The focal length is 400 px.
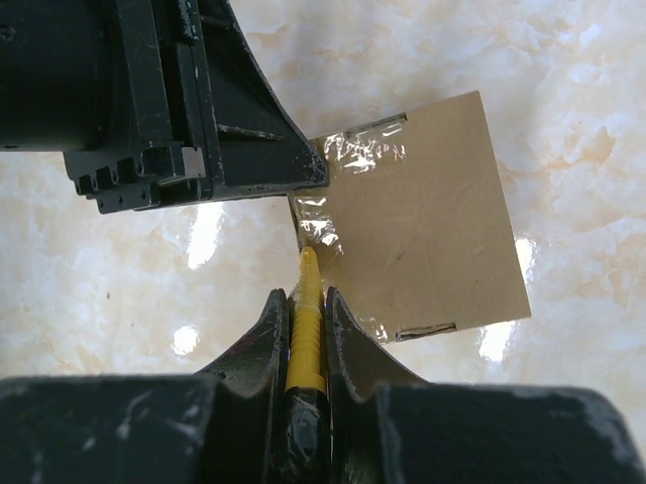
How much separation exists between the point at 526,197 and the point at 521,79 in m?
0.07

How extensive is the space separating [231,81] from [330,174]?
67 mm

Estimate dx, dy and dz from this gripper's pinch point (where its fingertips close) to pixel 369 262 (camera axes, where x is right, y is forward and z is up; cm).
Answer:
(2.7, 5.1, 1.1)

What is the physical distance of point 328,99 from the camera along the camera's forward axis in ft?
0.84

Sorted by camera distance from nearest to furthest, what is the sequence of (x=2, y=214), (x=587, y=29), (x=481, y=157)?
1. (x=481, y=157)
2. (x=587, y=29)
3. (x=2, y=214)

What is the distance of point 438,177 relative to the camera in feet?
0.62

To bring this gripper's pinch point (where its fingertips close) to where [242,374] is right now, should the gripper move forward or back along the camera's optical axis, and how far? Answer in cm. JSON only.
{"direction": "back", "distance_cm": 7.3}

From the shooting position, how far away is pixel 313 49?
0.26 m

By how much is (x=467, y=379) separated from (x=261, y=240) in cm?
16.4

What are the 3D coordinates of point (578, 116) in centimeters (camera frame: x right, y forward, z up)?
(15.1, 23.1, 7.6)

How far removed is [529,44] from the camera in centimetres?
23.2

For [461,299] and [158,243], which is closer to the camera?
[461,299]

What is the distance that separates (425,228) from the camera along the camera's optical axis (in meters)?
0.19

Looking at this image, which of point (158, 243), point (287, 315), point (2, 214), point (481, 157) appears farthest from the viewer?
point (2, 214)

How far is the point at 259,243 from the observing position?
0.894 feet

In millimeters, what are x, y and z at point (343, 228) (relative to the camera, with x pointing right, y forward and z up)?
(10, 201, 9)

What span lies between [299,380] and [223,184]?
7.2 centimetres

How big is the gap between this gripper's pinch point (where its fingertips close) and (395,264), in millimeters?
63

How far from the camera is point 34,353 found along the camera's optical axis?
0.32m

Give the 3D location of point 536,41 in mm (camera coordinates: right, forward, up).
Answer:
(126, 231, 121)

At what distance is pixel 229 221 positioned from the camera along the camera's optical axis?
0.28 m

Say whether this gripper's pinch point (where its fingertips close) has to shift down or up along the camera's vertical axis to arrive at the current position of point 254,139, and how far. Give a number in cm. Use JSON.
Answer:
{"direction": "up", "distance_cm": 6.3}

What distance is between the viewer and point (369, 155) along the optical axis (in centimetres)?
19.5

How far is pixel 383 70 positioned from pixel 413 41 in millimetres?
25

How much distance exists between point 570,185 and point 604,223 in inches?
1.18

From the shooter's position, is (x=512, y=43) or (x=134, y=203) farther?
(x=512, y=43)

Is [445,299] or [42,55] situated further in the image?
[445,299]
